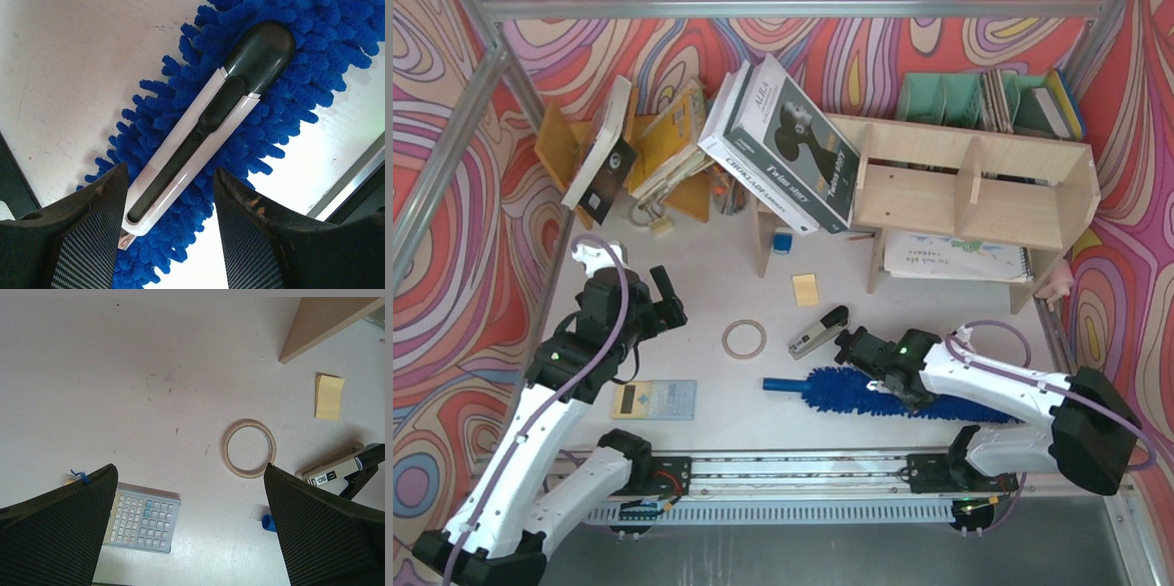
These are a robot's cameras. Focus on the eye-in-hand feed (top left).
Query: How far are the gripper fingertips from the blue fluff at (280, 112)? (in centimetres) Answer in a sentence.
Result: The blue fluff at (280, 112) lies roughly 6.8 cm from the fingertips.
